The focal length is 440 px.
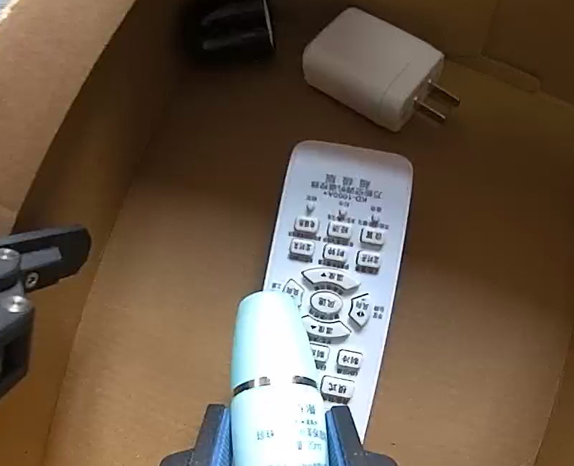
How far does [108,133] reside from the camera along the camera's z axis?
0.17 meters

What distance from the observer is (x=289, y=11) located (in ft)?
0.67

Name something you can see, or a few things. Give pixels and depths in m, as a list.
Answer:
- black adapter (233, 23): 0.185 m
- box floor (487, 352): 0.160 m
- white plug adapter (370, 68): 0.173 m
- white remote (345, 245): 0.156 m
- pale blue bottle (279, 444): 0.097 m

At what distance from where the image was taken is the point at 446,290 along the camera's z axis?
0.553ft

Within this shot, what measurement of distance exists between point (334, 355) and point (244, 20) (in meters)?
0.15

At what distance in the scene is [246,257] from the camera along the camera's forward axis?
18.1 centimetres

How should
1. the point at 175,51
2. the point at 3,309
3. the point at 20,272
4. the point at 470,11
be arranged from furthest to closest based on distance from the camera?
the point at 175,51
the point at 470,11
the point at 20,272
the point at 3,309

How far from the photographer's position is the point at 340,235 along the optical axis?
155 mm

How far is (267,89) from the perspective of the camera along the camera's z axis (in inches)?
7.91

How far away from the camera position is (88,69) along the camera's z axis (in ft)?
0.43

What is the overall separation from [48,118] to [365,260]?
4.61 inches

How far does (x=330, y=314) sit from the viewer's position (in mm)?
151

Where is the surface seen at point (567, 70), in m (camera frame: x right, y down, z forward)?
(0.131, -0.083, 0.168)

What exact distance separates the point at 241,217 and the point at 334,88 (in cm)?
6.9

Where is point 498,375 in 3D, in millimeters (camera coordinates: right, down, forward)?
(87, 55, 157)

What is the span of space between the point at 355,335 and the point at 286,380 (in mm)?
49

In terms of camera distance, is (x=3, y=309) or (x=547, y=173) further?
(x=547, y=173)

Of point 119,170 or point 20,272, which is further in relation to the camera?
point 119,170
